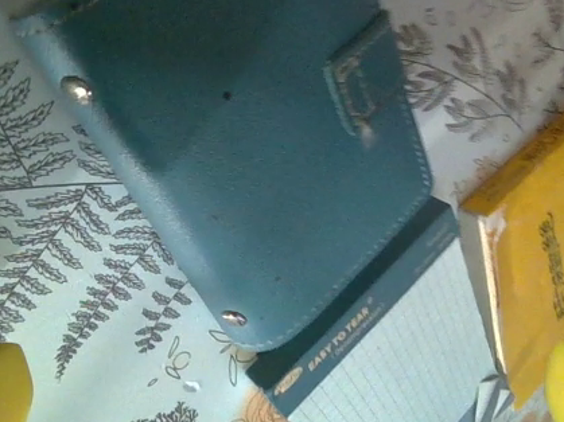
- When the metal stud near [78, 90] and the yellow book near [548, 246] are slid together sideways, which edge of the yellow book makes contact, left or right?
= left
- If a scanner read the photo column by column starting from the right, which would it reach first: the metal stud or the yellow book?
= the yellow book
- If the yellow book were picked up and set down right beside the metal stud, would it have moved mostly toward the camera or away from the camera?
= toward the camera
